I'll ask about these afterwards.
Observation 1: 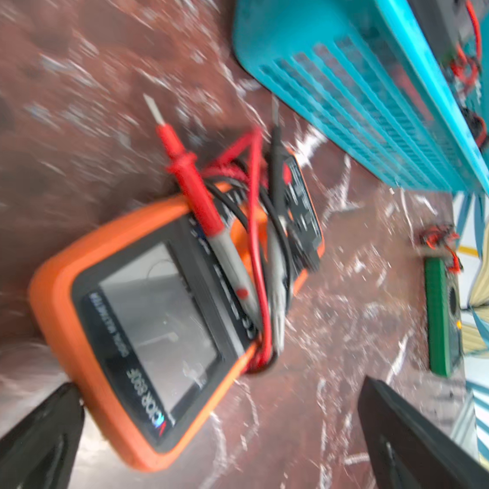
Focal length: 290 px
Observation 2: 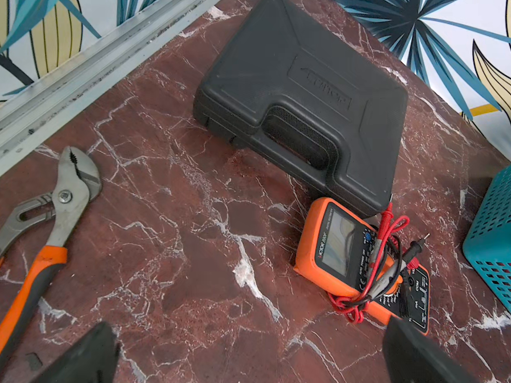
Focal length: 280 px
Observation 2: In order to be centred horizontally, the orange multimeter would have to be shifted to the left.
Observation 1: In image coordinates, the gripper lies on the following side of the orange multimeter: right.
